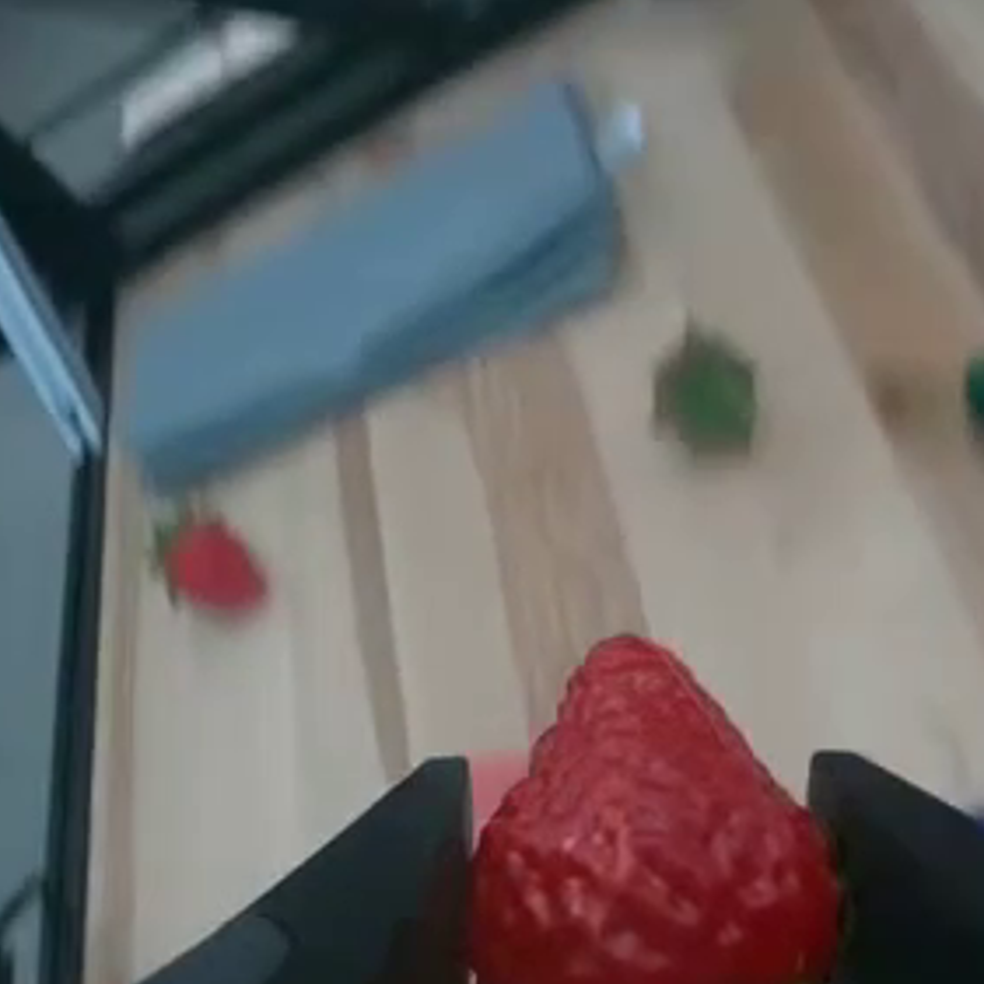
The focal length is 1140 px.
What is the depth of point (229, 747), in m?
0.418
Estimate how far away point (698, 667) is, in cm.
34.4
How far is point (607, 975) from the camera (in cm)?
9.0
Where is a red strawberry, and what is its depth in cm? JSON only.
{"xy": [656, 887], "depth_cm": 9.0}
